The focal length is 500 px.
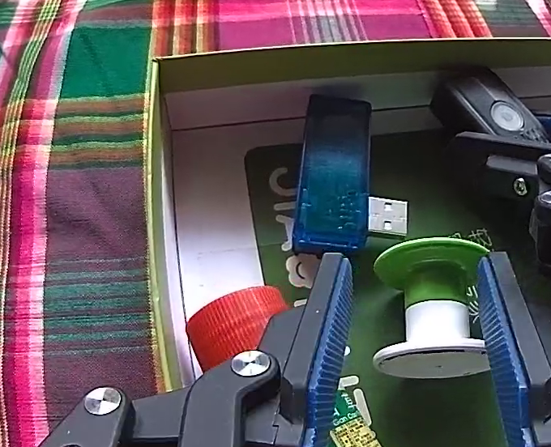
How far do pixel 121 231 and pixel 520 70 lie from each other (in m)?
0.16

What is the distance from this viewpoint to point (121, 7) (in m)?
0.21

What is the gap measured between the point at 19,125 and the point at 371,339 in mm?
150

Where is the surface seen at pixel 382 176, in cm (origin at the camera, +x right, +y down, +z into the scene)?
(3.7, -1.6, 16.9)

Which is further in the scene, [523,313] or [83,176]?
[83,176]

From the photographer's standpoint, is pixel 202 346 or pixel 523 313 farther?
pixel 202 346

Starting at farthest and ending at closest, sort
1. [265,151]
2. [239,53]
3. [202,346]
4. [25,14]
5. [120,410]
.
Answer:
1. [25,14]
2. [265,151]
3. [239,53]
4. [202,346]
5. [120,410]

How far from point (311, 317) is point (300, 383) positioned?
0.02 metres

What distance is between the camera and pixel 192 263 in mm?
154

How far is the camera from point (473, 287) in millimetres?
127

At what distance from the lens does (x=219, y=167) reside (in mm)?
170

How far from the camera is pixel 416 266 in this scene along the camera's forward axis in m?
0.13

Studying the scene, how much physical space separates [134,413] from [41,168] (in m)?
0.12

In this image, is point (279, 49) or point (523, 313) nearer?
point (523, 313)

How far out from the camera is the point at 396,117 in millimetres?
176

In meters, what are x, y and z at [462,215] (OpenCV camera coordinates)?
(0.063, -0.002, 0.162)

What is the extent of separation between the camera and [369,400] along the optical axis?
5.28 inches

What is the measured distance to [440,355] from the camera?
4.37 inches

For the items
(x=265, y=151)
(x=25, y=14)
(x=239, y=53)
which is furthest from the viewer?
(x=25, y=14)

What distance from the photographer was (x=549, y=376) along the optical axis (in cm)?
7.1

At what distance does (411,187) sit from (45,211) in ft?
0.42

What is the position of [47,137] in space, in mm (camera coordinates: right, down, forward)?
(-88, -28, 174)
